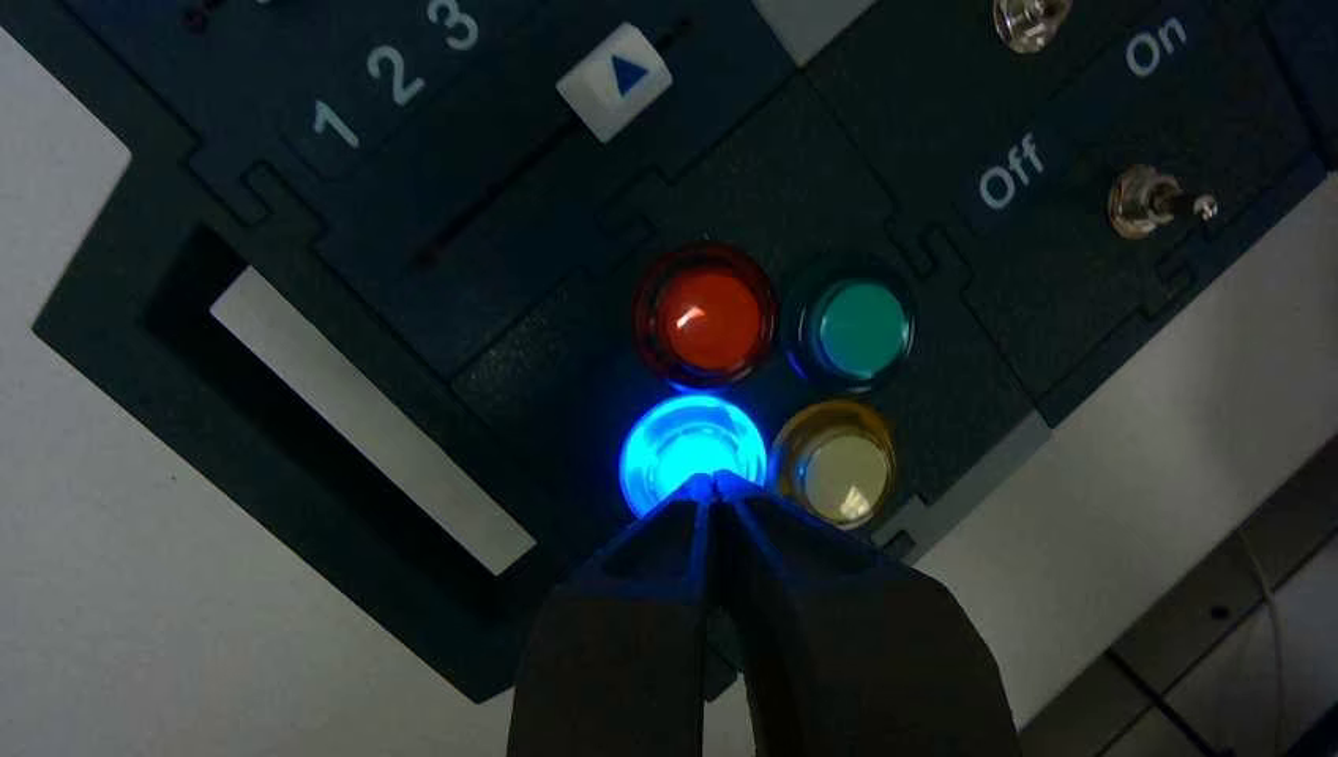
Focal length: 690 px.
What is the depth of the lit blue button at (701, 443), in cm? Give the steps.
True size ≈ 3.1 cm
Endpoints: (619, 466), (757, 429)
Apparent size = √((757 - 619)² + (466 - 429)²) = 143 px
Depth = focal length · true size / apparent size = 690 · 3.1 / 143 = 15.0 cm
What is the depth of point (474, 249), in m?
0.136
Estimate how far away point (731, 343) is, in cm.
14.0
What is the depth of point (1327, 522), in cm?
41.1
